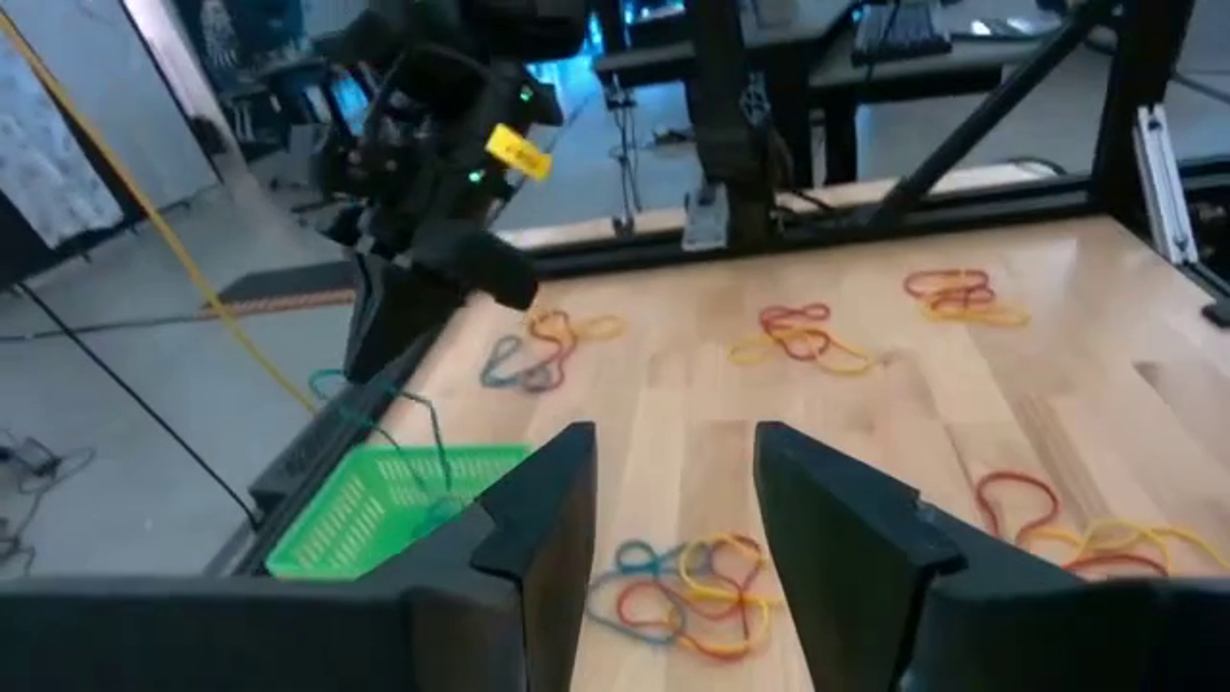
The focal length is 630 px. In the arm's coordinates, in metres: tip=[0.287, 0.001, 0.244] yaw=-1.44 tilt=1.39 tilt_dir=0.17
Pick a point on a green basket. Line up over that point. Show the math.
Green basket: pixel (375, 508)
Where the gripper would land: below the image
Offset right in the image ≈ -0.249 m
Offset up in the image ≈ 0.266 m
Image right, in the arm's axes = (cos(yaw), sin(yaw)) = (cos(-1.44), sin(-1.44)) = (0.130, -0.991)
Image up, in the arm's axes = (-sin(yaw), cos(yaw)) = (0.991, 0.130)
Move = offset right * image right + offset up * image up = -0.249 * (0.130, -0.991) + 0.266 * (0.991, 0.130) = (0.231, 0.281) m
Goal = tip + move = (0.287, 0.001) + (0.231, 0.281) = (0.518, 0.282) m
Length of the move = sqrt(0.231^2 + 0.281^2) = 0.364 m
Already lined up (within 0.02 m)? 0.364 >= 0.02, so no
